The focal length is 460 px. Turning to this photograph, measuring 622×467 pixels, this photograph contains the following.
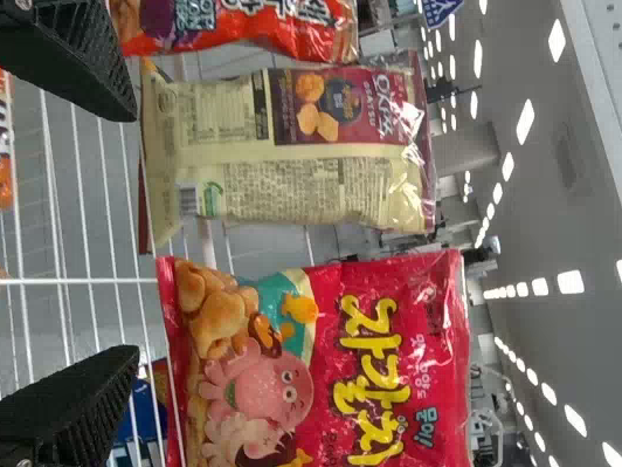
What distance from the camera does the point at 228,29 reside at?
36.6 centimetres

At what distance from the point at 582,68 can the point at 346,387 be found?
30.5cm

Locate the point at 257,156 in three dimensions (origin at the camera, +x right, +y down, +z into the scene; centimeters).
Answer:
(-3.9, -5.7, 34.1)

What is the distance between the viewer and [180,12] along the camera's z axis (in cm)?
36.1

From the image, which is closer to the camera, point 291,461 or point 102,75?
point 102,75

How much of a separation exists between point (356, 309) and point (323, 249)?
150.31 inches

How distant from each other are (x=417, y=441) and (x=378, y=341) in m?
0.075

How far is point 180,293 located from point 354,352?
13.5 cm

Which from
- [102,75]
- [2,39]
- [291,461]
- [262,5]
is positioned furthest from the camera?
[262,5]

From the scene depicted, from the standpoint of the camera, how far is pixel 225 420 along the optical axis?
31.9cm

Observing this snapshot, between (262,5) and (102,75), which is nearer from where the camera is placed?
(102,75)

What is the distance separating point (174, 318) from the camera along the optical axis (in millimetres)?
346

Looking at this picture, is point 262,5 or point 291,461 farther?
point 262,5

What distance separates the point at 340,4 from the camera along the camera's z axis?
0.392 meters

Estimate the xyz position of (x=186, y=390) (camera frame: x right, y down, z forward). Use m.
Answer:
(-0.091, 0.114, 0.337)

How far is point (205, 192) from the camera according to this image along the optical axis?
337mm

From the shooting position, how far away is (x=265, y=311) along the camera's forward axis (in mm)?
330

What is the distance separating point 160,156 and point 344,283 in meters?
0.168

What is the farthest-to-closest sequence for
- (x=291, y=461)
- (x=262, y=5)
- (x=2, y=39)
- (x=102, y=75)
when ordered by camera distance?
(x=262, y=5), (x=291, y=461), (x=102, y=75), (x=2, y=39)

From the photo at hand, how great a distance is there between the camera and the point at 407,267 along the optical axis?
0.350 metres

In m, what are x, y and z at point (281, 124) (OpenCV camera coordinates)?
(-0.022, -0.081, 0.342)

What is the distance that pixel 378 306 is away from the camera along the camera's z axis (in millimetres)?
339
